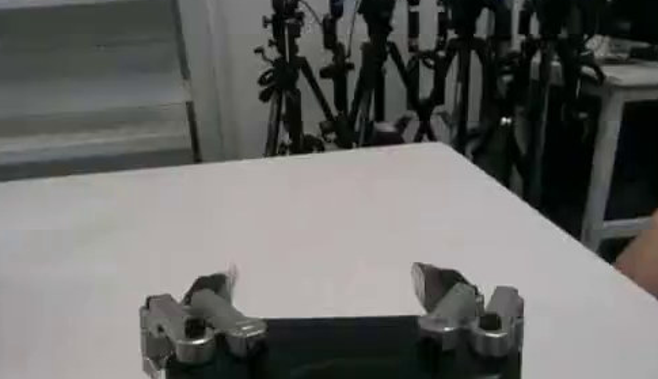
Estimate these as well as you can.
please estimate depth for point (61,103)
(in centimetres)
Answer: I'd say 141.1 centimetres.
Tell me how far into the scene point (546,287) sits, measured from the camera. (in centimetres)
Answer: Its depth is about 37.2 centimetres.
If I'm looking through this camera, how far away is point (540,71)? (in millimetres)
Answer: Roughly 1330 millimetres from the viewpoint.
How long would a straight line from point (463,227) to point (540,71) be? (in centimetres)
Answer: I get 105.4 centimetres.
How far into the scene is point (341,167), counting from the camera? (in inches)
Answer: The depth is 26.3 inches.
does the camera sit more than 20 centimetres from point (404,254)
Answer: Yes.
